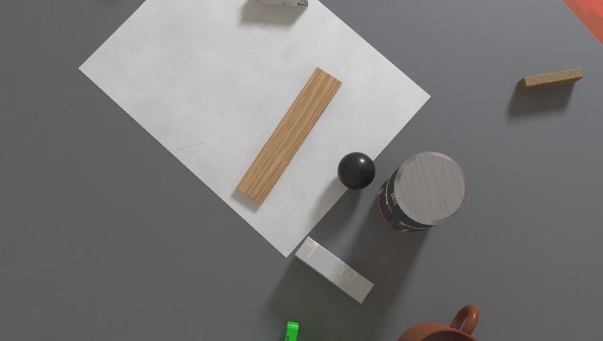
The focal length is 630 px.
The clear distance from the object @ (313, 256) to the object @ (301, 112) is 6.1cm.
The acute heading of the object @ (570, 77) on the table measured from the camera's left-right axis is 10°.
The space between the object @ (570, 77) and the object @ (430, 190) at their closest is 14.3cm.
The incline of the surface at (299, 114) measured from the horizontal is 0°.
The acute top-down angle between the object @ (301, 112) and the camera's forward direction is 30°.
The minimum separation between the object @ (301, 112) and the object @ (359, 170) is 4.7cm.
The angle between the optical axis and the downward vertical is 9°.
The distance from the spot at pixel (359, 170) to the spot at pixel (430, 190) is 10.3cm.
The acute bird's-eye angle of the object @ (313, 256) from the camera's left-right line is 36°.
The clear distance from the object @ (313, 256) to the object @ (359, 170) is 6.6cm.
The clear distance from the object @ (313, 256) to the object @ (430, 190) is 6.1cm.
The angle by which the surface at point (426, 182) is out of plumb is 90°.
